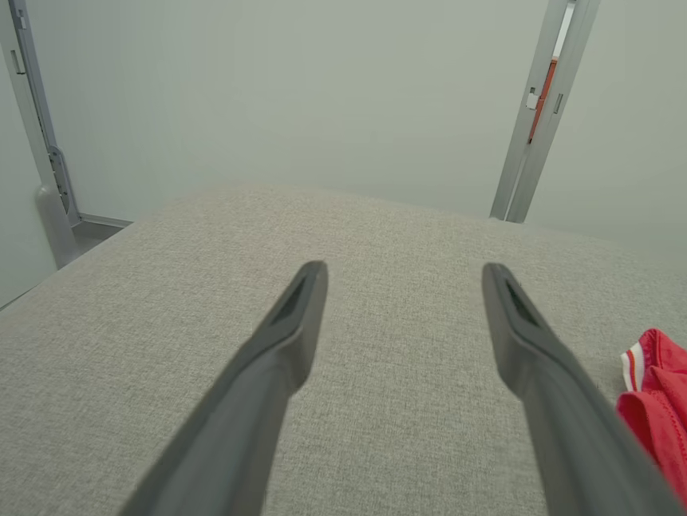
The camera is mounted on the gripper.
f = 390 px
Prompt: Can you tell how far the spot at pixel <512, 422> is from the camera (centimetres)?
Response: 22.9 cm

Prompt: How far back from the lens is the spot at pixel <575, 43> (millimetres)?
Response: 619 mm

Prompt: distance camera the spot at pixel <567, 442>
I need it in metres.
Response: 0.059 m

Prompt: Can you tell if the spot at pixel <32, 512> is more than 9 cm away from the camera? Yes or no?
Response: yes

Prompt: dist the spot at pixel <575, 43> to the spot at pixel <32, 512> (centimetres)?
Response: 84.9 cm

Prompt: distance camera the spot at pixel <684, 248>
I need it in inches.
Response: 28.7 in

